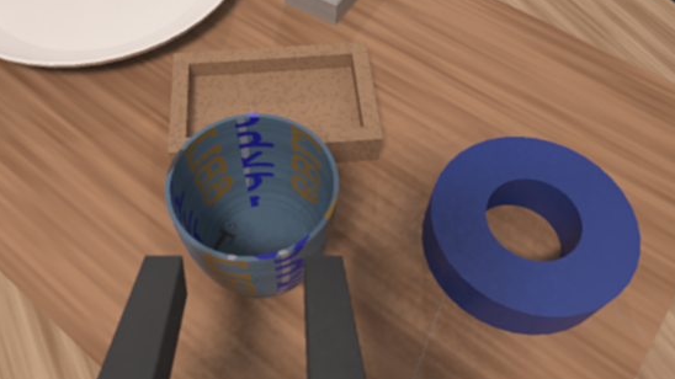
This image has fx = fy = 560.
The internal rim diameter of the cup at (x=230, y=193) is 0.048 metres.
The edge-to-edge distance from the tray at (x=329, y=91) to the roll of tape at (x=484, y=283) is 0.026 metres.
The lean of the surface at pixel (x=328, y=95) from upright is 90 deg.
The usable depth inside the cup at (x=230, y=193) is 0.046 metres.
